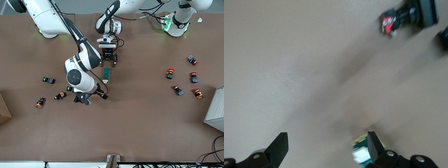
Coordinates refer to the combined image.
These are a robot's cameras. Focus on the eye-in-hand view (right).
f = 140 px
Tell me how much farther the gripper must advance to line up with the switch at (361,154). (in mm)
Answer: 69mm
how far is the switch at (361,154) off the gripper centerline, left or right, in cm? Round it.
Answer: 6cm to the right
